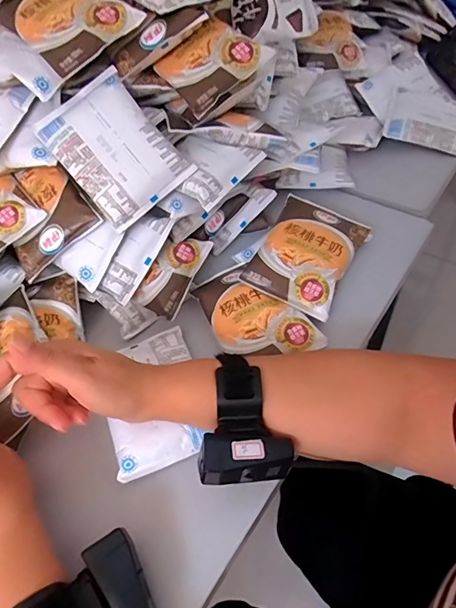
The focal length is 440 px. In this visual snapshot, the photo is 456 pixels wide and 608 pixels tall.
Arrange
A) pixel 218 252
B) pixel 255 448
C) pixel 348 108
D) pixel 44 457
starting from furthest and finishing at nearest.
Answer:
pixel 348 108 → pixel 218 252 → pixel 44 457 → pixel 255 448

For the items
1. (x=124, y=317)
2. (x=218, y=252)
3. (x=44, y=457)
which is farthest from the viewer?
(x=218, y=252)

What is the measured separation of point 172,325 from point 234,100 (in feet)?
0.793

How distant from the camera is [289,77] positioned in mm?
580

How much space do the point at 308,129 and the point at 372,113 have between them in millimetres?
177

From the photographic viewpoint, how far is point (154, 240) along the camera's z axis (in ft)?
1.467

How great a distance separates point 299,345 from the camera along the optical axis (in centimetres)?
42.5

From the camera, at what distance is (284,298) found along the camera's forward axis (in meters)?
0.450

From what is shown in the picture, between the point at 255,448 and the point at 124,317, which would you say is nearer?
the point at 255,448

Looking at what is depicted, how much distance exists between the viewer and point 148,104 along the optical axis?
0.482 meters

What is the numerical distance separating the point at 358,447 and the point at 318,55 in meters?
0.532

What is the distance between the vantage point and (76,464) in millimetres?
403

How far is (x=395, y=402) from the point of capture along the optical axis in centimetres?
33.7

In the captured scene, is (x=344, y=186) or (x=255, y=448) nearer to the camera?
(x=255, y=448)

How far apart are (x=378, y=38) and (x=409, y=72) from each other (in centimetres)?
10.6

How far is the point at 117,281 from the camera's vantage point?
0.441 meters

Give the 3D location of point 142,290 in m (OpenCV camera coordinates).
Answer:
(-0.086, -0.013, 0.452)

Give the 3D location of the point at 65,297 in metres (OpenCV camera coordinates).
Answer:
(-0.167, -0.006, 0.464)

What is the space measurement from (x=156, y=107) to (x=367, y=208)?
0.915 ft

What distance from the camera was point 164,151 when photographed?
42.7 centimetres

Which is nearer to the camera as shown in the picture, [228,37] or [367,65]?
[228,37]

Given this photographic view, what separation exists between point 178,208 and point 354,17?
506mm

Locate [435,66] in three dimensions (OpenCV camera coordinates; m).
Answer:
(0.350, -0.398, 0.744)
